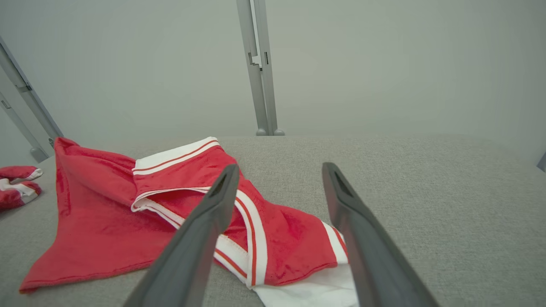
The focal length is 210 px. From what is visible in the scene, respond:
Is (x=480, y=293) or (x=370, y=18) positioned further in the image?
(x=370, y=18)

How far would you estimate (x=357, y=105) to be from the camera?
67.1 cm

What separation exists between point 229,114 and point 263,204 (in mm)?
593

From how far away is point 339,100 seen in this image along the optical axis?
672 mm

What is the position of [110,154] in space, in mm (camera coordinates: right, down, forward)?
(-235, 3, 300)

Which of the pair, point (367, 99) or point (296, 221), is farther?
point (367, 99)

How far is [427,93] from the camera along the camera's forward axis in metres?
0.61

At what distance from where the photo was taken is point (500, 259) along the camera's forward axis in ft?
0.63

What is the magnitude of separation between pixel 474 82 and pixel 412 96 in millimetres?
163

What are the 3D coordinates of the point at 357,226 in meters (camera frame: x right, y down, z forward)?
(0.029, 0.025, 0.071)

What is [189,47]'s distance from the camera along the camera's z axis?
2.202 feet

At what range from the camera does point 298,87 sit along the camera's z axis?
67.4cm

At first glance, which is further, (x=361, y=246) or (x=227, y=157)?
(x=227, y=157)

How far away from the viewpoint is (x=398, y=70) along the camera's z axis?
59.5 cm

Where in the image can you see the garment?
(141,213)

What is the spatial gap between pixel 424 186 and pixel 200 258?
319mm

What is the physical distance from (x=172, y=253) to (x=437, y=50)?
2.453 feet

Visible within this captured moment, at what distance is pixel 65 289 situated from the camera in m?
0.22
